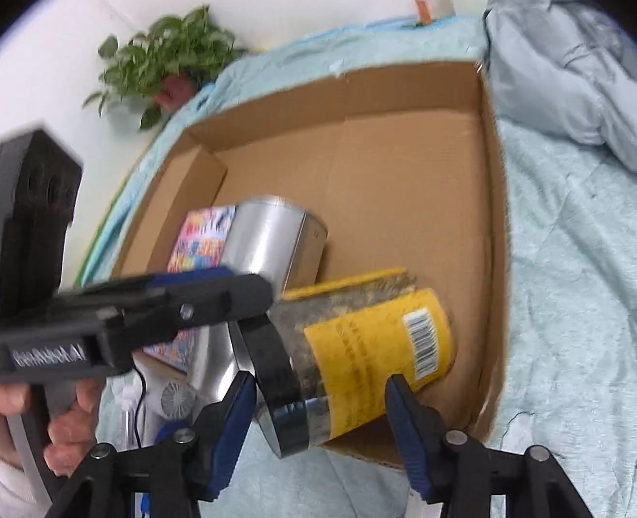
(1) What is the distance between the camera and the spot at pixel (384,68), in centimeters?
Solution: 26.0 cm.
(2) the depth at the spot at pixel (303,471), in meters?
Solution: 0.195 m.
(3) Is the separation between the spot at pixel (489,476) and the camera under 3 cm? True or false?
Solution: False.
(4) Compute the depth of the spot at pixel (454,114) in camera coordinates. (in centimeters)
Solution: 27.3 cm.
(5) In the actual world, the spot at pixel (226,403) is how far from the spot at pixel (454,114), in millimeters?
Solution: 331 mm.
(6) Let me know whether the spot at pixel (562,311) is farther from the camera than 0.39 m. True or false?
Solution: False.
